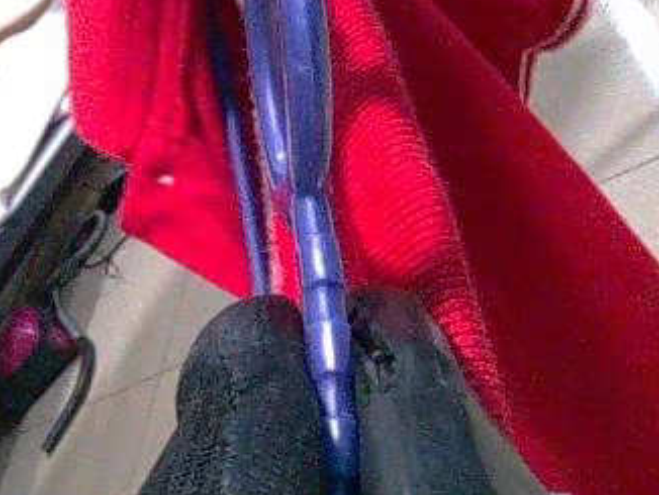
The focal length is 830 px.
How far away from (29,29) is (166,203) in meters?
0.58

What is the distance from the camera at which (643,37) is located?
1.29m

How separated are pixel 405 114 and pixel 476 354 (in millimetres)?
34

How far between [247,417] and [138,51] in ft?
0.42

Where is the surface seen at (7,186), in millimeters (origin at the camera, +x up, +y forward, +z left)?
(41, 530, 216)

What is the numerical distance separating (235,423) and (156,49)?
12.8 cm

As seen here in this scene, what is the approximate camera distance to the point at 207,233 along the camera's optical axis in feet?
0.60

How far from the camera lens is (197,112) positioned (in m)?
0.18

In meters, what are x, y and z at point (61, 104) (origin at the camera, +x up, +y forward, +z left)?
(0.100, 0.557, 0.187)

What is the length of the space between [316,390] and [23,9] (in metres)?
0.71

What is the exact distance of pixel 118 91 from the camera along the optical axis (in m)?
0.18

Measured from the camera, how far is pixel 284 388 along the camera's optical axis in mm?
71

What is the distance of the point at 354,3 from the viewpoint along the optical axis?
0.393 ft

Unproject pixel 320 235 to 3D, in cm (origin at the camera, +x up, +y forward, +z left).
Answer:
(0.1, 8.7, 0.1)

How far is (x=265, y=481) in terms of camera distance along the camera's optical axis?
6.1 centimetres

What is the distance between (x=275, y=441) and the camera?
0.214 feet

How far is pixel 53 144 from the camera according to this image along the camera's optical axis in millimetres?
544

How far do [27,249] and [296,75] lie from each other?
0.51m
